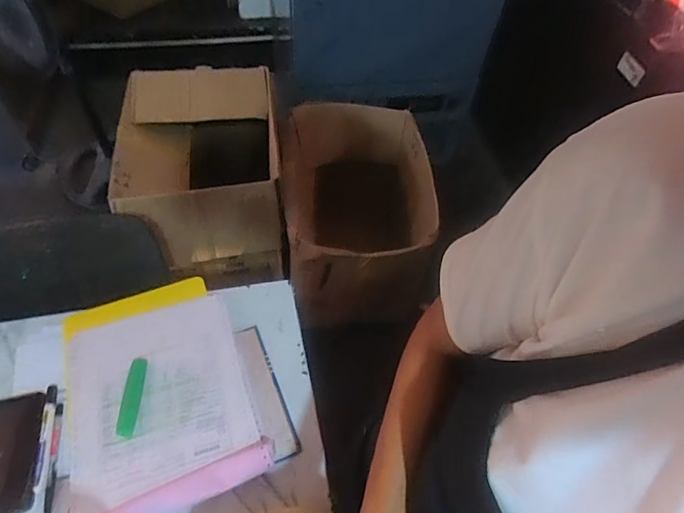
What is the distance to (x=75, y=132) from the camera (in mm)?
1700

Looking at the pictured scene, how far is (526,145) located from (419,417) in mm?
1617

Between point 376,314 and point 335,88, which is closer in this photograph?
point 376,314

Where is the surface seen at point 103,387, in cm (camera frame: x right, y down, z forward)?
(-35.3, 19.4, 67.2)

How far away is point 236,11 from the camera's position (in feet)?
7.437

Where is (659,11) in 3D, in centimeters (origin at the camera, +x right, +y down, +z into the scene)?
(85.3, -65.8, 121.9)

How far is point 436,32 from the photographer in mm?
1482

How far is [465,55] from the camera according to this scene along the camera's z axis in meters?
1.529

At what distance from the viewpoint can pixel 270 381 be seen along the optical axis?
70.7 centimetres

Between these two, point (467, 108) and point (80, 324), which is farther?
point (467, 108)

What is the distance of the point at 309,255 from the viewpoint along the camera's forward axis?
1155 mm

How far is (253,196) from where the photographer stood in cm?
111.7

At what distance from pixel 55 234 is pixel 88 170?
4.344 ft

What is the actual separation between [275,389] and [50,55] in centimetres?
121.3

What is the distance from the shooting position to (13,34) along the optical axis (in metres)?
1.207

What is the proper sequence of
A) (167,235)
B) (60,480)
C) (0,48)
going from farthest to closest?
(0,48) > (167,235) > (60,480)

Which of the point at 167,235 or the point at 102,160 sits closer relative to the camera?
the point at 167,235

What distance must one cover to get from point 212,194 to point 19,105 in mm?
1028

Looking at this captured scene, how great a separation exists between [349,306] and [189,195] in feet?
1.883

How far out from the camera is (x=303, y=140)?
56.53 inches

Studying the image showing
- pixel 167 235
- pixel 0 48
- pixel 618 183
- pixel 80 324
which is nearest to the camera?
pixel 618 183

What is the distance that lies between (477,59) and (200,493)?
1503mm

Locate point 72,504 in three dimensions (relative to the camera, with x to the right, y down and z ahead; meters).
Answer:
(-0.341, 0.314, 0.576)
